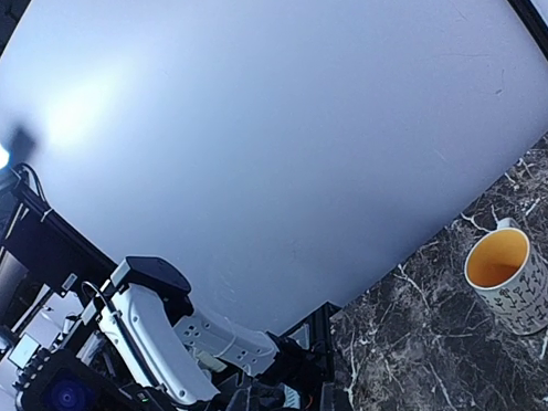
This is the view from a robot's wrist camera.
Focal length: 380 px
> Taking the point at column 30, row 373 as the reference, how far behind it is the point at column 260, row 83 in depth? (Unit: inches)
20.8
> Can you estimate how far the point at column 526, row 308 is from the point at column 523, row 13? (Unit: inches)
21.9
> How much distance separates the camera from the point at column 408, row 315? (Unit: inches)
23.6
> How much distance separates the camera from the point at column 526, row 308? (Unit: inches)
13.9
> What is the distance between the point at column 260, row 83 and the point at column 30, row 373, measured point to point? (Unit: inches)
23.9
